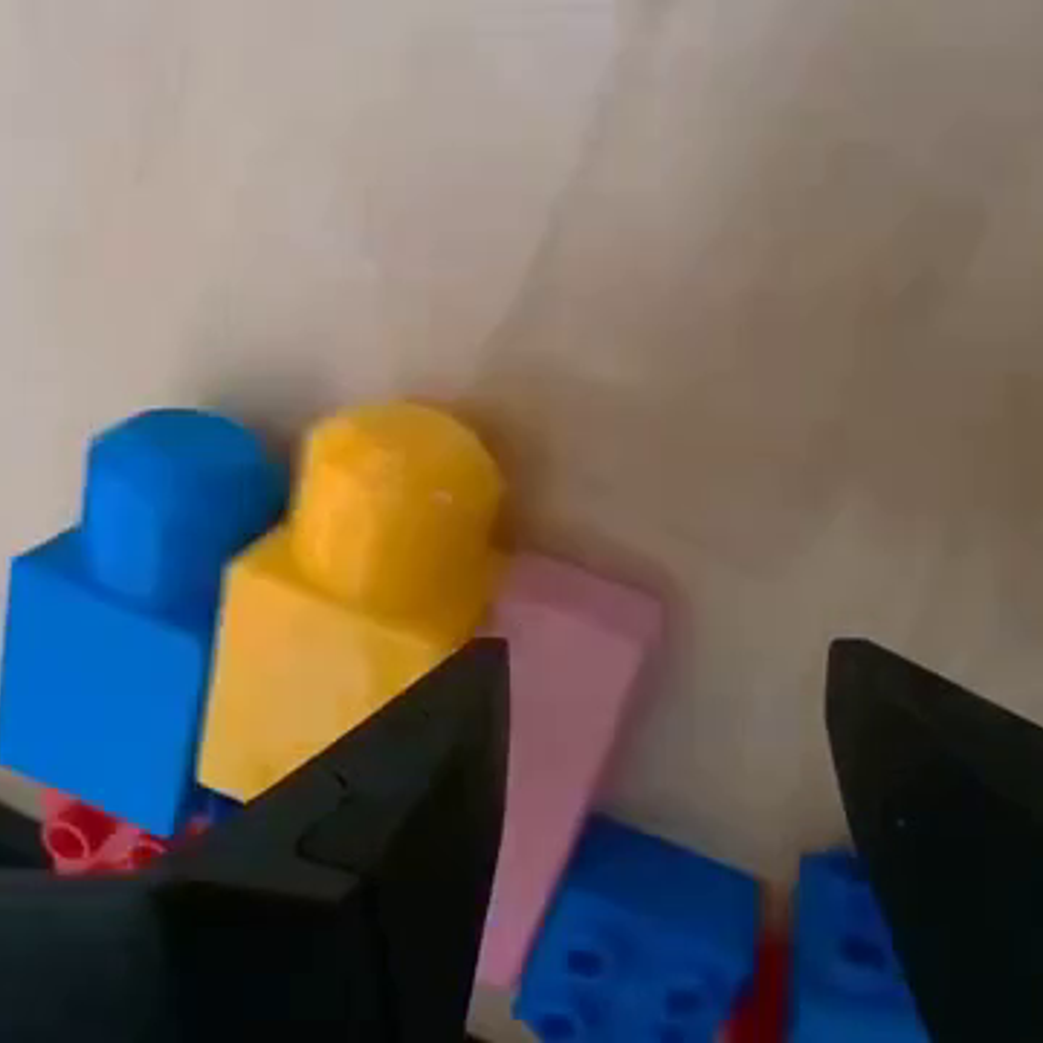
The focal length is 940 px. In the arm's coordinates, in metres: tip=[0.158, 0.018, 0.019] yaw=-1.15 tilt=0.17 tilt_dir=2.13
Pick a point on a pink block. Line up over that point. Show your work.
Pink block: pixel (575, 696)
Where the gripper would land: (681, 576)
Error right in the picture ≈ -0.014 m
Error up in the picture ≈ -0.014 m
Picture right, in the arm's axes = (cos(yaw), sin(yaw)) = (cos(-1.15), sin(-1.15)) = (0.408, -0.913)
Picture up, in the arm's axes = (-sin(yaw), cos(yaw)) = (0.913, 0.408)
Move = error right × picture right + error up × picture up = -0.014 × (0.408, -0.913) + (-0.014) × (0.913, 0.408) = (-0.018, 0.007) m
Goal = tip + move = (0.158, 0.018) + (-0.018, 0.007) = (0.140, 0.025) m
Length of the move = √((-0.018)² + 0.007²) = 0.019 m
Already lined up (within 0.02 m)? 0.019 < 0.02, so yes
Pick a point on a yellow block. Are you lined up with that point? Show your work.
Yellow block: pixel (360, 592)
Where the gripper would land: (681, 576)
Error right in the picture ≈ -0.040 m
Error up in the picture ≈ 0.007 m
Picture right, in the arm's axes = (cos(yaw), sin(yaw)) = (cos(-1.15), sin(-1.15)) = (0.408, -0.913)
Picture up, in the arm's axes = (-sin(yaw), cos(yaw)) = (0.913, 0.408)
Move = error right × picture right + error up × picture up = -0.040 × (0.408, -0.913) + 0.007 × (0.913, 0.408) = (-0.010, 0.039) m
Goal = tip + move = (0.158, 0.018) + (-0.010, 0.039) = (0.148, 0.057) m
Length of the move = √((-0.010)² + 0.039²) = 0.040 m
Lined up (within 0.02 m)? 0.040 ≥ 0.02, so no
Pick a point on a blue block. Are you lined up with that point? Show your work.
Blue block: pixel (128, 630)
Where the gripper would land: (681, 576)
Error right in the picture ≈ -0.073 m
Error up in the picture ≈ -0.001 m
Picture right, in the arm's axes = (cos(yaw), sin(yaw)) = (cos(-1.15), sin(-1.15)) = (0.408, -0.913)
Picture up, in the arm's axes = (-sin(yaw), cos(yaw)) = (0.913, 0.408)
Move = error right × picture right + error up × picture up = -0.073 × (0.408, -0.913) + (-0.001) × (0.913, 0.408) = (-0.031, 0.066) m
Goal = tip + move = (0.158, 0.018) + (-0.031, 0.066) = (0.127, 0.084) m
Length of the move = √((-0.031)² + 0.066²) = 0.073 m
Lined up (within 0.02 m)? 0.073 ≥ 0.02, so no
